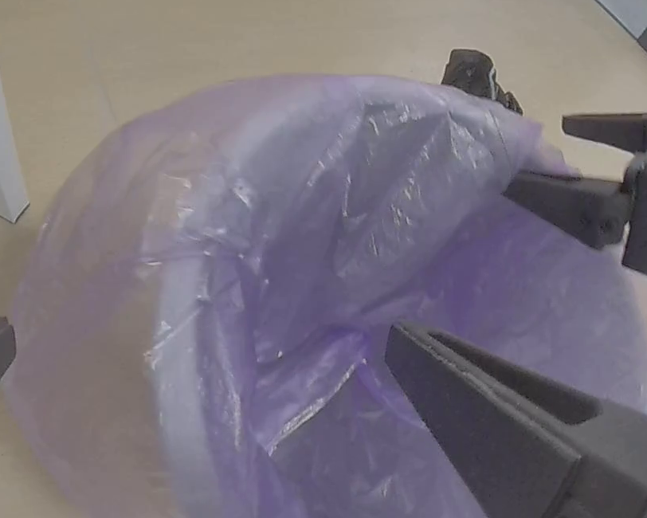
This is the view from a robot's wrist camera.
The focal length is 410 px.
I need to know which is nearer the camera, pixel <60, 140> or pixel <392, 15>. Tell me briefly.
pixel <60, 140>
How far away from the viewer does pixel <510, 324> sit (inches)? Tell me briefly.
Pixel <510, 324> sits about 9.1 inches away.
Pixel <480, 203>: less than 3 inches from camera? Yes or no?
No
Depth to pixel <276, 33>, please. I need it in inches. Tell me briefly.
21.7 inches.
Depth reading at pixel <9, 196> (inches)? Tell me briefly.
Roughly 10.3 inches from the viewpoint.
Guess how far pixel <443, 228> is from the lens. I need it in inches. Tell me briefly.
Around 8.2 inches.
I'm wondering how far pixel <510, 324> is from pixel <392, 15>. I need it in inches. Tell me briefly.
Looks like 27.4 inches.
